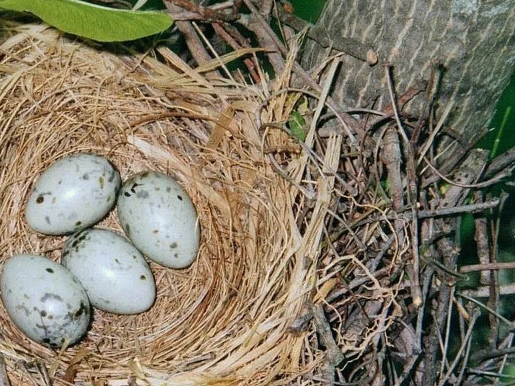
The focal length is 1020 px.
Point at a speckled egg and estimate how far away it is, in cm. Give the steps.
Location: (72, 194)
Edges: (27, 223), (114, 167)
Size in the image = sqrt((114 - 27)^2 + (223 - 167)^2) = 103 px
Physical size: about 2.5 cm
Distance from the camera = focal length * physical size / size in the image = 1020 * 2.5 / 103 = 24.8 cm
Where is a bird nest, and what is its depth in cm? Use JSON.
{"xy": [259, 316], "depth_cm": 22.5}
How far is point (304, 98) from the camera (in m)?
0.22
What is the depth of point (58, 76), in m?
0.24
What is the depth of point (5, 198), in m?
0.26
